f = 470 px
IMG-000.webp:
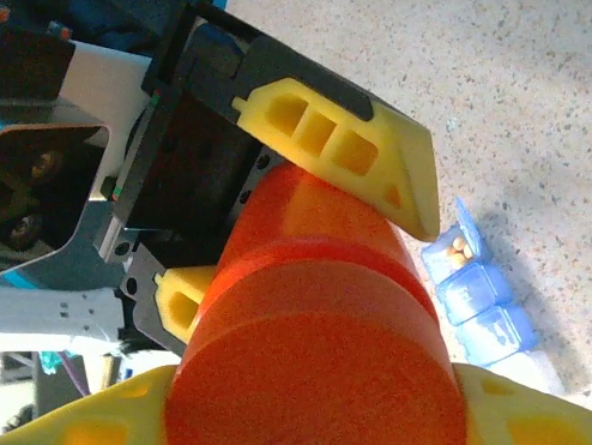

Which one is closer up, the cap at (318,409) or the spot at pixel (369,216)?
the cap at (318,409)
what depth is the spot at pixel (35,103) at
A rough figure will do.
111mm
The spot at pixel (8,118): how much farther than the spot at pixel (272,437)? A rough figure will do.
24mm
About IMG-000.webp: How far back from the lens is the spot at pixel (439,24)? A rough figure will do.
340mm
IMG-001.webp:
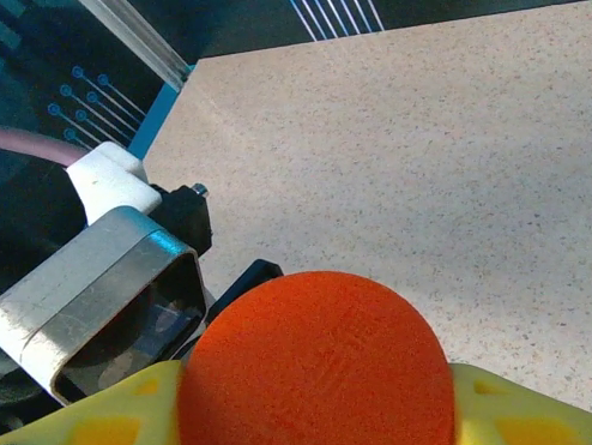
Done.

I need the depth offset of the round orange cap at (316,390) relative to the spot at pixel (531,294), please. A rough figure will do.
-289mm
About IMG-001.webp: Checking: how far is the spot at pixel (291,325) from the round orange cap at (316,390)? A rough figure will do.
12mm
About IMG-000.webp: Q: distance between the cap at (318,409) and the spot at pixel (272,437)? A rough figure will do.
9mm
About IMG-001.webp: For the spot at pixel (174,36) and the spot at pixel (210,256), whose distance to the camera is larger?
the spot at pixel (174,36)
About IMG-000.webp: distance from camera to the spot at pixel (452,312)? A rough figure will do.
296mm
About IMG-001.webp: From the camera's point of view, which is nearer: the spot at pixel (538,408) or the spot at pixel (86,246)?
the spot at pixel (538,408)
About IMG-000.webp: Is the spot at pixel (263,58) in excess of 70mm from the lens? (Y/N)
Y
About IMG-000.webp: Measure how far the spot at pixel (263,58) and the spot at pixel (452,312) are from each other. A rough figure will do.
225mm
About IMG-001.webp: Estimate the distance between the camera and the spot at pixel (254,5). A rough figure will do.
669mm
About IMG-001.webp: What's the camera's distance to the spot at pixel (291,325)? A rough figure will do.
84mm
